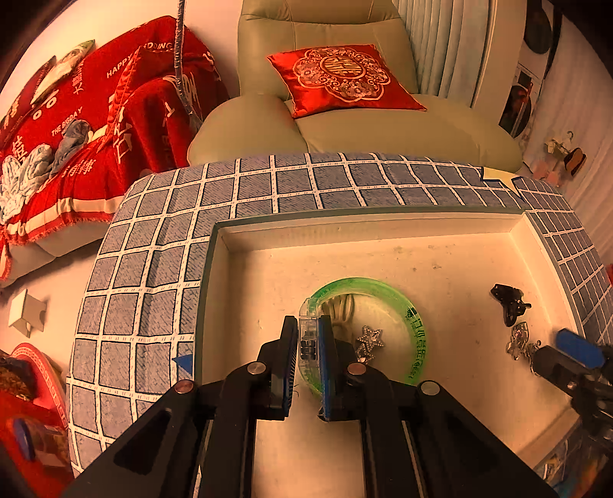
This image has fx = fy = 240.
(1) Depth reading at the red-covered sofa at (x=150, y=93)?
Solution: ~15.8 inches
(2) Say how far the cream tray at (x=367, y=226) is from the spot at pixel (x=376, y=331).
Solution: ~2.9 inches
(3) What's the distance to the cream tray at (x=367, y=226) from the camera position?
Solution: ~6.6 inches
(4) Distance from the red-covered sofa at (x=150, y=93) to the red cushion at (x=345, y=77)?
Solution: ~22.1 inches
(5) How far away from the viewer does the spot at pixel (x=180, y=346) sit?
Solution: ~5.4 inches
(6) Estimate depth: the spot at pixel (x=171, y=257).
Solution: ~7.0 inches
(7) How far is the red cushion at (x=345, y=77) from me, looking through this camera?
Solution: ~21.4 inches
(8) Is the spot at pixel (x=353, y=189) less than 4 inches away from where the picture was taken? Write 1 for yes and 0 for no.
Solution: 0
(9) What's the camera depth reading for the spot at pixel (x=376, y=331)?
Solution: ~5.4 inches
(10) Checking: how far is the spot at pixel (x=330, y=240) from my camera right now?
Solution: ~6.8 inches
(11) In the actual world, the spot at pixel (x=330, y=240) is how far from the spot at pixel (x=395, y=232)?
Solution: ~2.0 inches
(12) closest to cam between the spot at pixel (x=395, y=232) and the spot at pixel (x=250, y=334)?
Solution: the spot at pixel (x=250, y=334)
